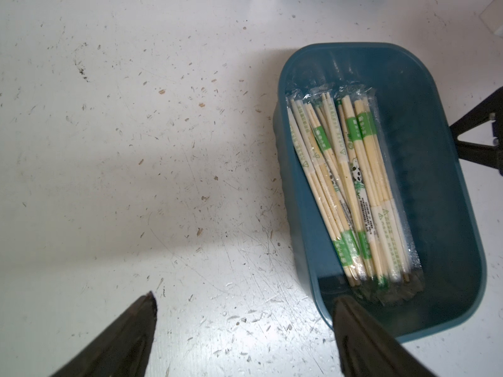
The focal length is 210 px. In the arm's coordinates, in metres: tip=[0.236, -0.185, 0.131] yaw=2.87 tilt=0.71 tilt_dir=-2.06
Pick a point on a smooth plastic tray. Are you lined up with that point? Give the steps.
Smooth plastic tray: at (382, 66)
Where the gripper would land if it went straight down: (224, 268)
Error right in the image ≈ 0.161 m
Error up in the image ≈ 0.196 m
Image right, in the arm's axes = (cos(yaw), sin(yaw)) = (cos(2.87), sin(2.87)) = (-0.963, 0.268)
Image up, in the arm's axes = (-sin(yaw), cos(yaw)) = (-0.268, -0.963)
Move = error right × image right + error up × image up = 0.161 × (-0.963, 0.268) + 0.196 × (-0.268, -0.963) = (-0.208, -0.146) m
New position = tip + move = (0.236, -0.185) + (-0.208, -0.146) = (0.028, -0.331) m
Length of the move = √((-0.208)² + (-0.146)²) = 0.254 m
Lined up (within 0.02 m)? 0.254 ≥ 0.02, so no
